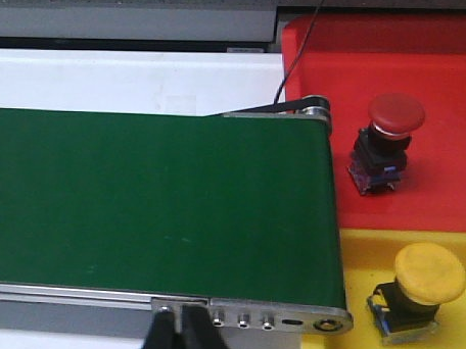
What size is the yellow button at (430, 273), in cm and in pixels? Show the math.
Physical size ≈ 3.6 cm
Edges: (430, 243), (430, 304)
Apparent size = 304 - 243 = 61 px
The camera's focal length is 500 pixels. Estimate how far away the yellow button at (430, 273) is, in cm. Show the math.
Distance from the camera = focal length · physical size / apparent size = 500 · 3.6 / 61 = 29.5 cm
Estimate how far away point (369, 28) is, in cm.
48.8
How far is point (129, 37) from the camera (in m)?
0.537
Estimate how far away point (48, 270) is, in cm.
30.4
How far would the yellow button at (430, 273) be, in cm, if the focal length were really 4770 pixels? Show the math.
Distance from the camera = focal length · physical size / apparent size = 4770 · 3.6 / 61 = 281.5 cm
